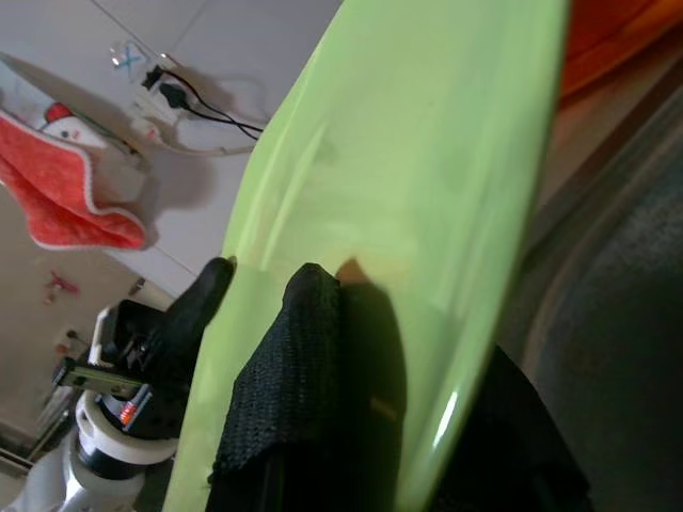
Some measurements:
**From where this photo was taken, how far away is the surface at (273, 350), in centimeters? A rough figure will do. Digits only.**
7

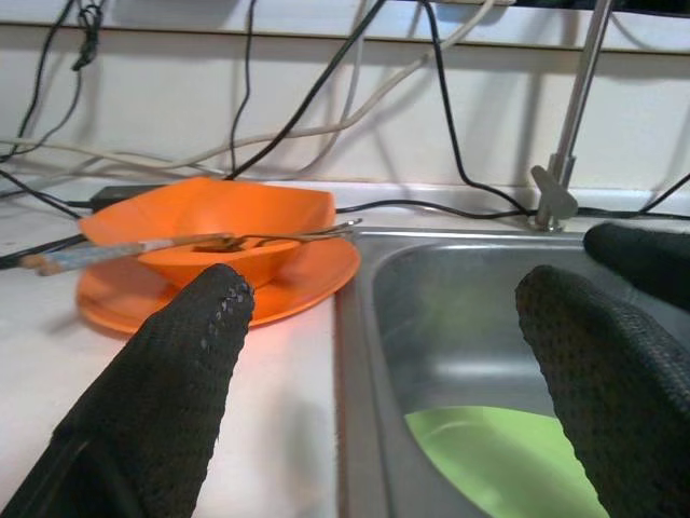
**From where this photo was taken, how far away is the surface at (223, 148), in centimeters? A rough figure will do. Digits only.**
51

